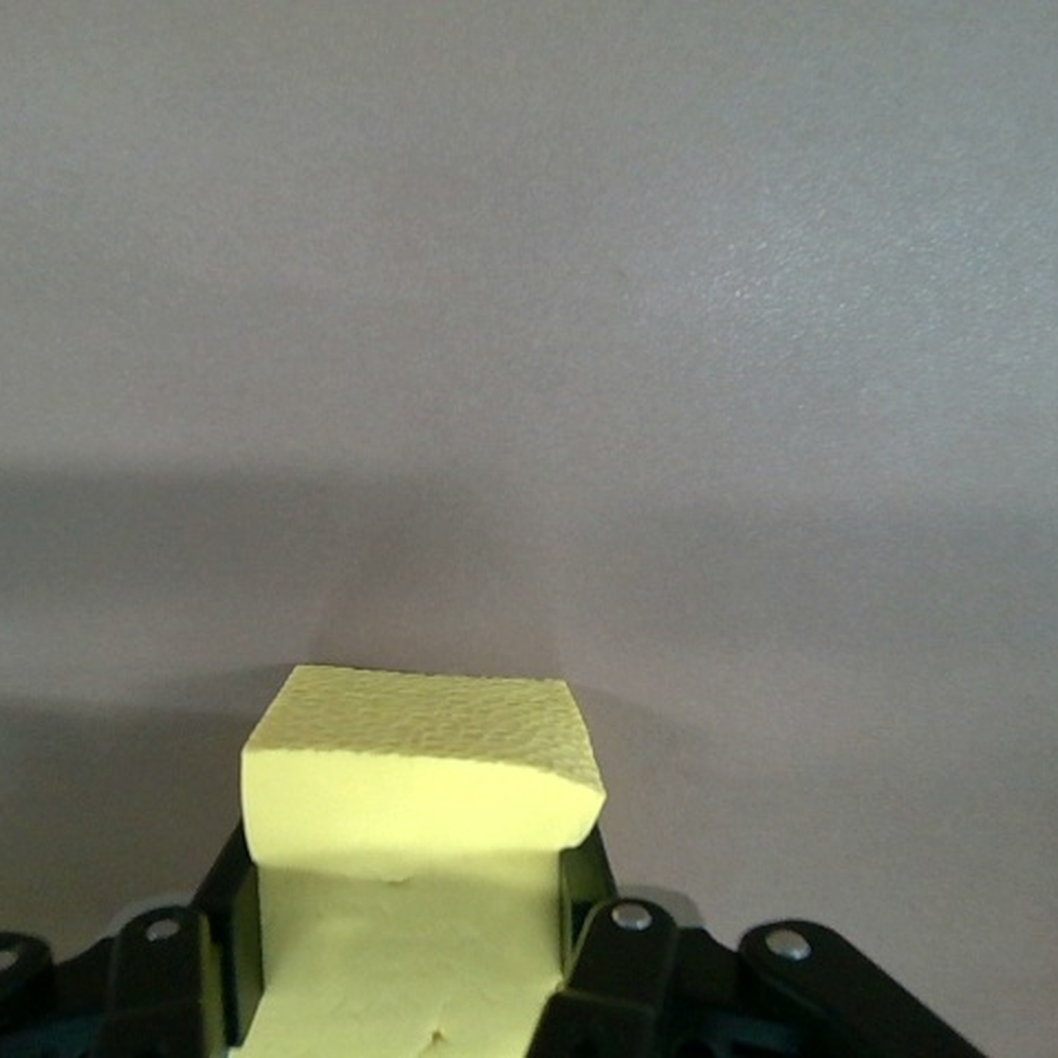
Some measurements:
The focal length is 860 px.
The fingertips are 3 cm off the work surface.
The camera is 18 cm above the work surface.
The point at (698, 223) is 0 cm above the work surface.
